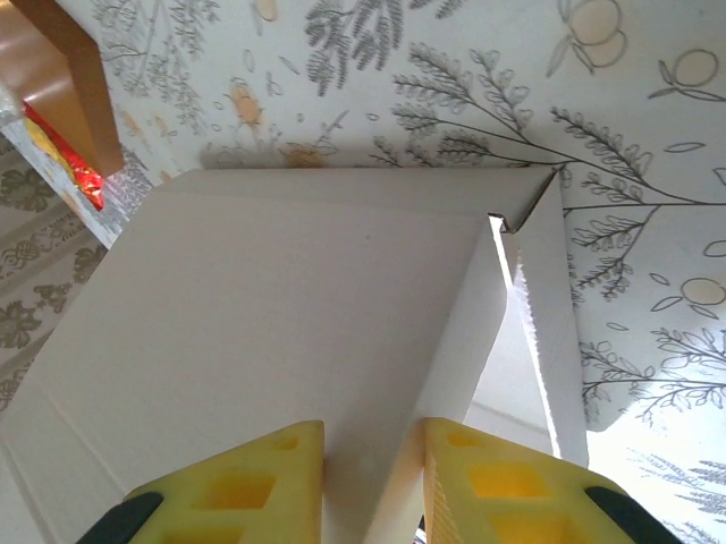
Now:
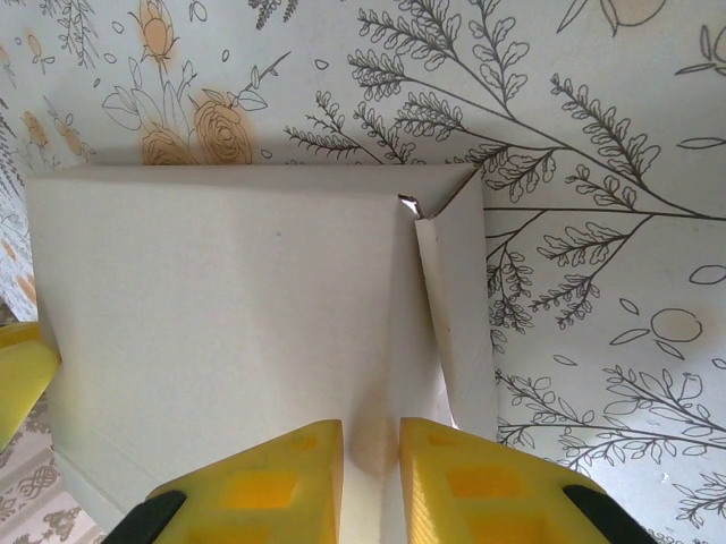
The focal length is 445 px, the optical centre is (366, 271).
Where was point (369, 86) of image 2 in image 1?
[412, 129]
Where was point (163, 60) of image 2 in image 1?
[255, 125]
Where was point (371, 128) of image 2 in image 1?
[420, 160]
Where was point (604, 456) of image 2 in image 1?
[671, 404]
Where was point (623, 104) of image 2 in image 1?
[613, 124]
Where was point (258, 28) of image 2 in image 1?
[320, 96]
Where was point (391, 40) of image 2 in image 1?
[422, 94]
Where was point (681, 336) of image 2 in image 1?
[710, 299]
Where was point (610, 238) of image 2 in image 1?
[630, 226]
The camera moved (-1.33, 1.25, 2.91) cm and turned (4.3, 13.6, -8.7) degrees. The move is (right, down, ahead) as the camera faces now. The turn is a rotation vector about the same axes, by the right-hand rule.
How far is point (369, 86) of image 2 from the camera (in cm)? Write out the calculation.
Same point in image 1: (412, 129)
Lens distortion: small
Corrected for the turn = (412, 129) rotated by (-4.3, -13.6, 8.7) degrees = (324, 166)
Shift in y = 166 − 86 = 80 px
Pixels from centre = 166 − 271 = -105 px
Depth = (focal length × move down − pixels from centre × move ahead) ÷ shift = (445 × 1.25 − (-105) × 2.91) ÷ 80 = (556.25 − (-305.55)) ÷ 80 = 861.8 ÷ 80 = 10.8 cm
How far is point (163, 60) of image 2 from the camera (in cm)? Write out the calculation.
Same point in image 1: (255, 125)
Lens distortion: small
Corrected for the turn = (255, 125) rotated by (-4.3, -13.6, 8.7) degrees = (162, 126)
Shift in y = 126 − 60 = 66 px
Pixels from centre = 126 − 271 = -145 px
Depth = (focal length × move down − pixels from centre × move ahead) ÷ shift = (445 × 1.25 − (-145) × 2.91) ÷ 66 = (556.25 − (-421.95)) ÷ 66 = 978.2 ÷ 66 = 14.8 cm
